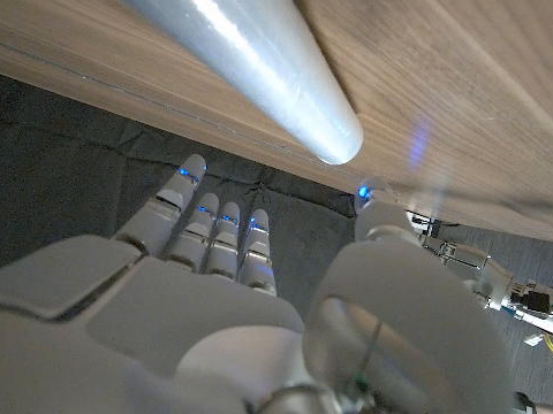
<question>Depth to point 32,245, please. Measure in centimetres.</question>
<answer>Around 64 cm.</answer>
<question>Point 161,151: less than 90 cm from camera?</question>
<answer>Yes.</answer>
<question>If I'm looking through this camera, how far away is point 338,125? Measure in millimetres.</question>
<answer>Around 185 mm.</answer>
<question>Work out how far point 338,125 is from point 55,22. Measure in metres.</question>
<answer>Around 0.25 m.</answer>
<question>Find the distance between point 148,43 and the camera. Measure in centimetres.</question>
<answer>Around 21 cm.</answer>
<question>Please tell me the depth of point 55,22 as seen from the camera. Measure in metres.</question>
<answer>Around 0.21 m.</answer>
